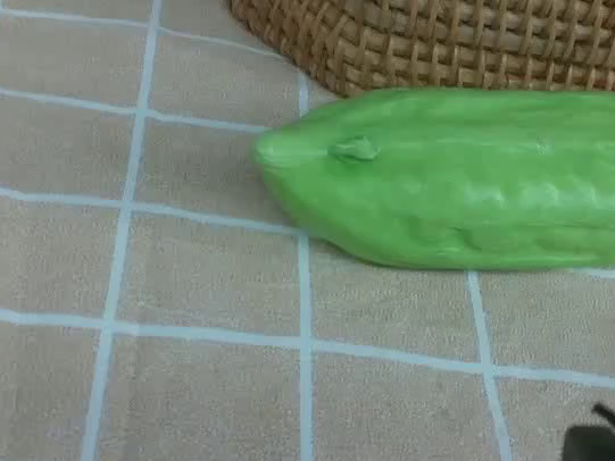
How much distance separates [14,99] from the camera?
29.9 cm

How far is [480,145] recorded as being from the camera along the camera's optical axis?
0.27 m

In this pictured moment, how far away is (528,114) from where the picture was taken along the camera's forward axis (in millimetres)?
278

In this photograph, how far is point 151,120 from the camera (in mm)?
306

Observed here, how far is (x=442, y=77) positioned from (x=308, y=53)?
0.04 meters

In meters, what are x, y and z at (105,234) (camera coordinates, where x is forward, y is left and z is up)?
(0.268, 0.053, -0.001)

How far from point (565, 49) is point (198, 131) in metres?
0.11

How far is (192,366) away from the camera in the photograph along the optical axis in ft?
0.80

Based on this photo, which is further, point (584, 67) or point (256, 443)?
point (584, 67)

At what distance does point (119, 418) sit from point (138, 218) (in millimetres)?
65

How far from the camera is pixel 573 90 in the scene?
312 millimetres

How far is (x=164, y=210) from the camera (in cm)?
28.0

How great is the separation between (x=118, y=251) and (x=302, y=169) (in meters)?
0.05

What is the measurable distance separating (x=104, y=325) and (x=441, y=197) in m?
0.09

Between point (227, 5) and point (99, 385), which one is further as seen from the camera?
point (227, 5)

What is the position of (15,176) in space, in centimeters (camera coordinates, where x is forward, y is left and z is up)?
(27.7, 7.8, 1.4)

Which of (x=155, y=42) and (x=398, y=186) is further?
(x=155, y=42)

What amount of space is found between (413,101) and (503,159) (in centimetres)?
2.9

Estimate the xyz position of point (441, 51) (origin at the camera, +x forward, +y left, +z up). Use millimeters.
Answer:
(307, -40, 54)

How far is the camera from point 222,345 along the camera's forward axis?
251 millimetres

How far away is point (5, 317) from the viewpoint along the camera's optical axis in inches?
9.55
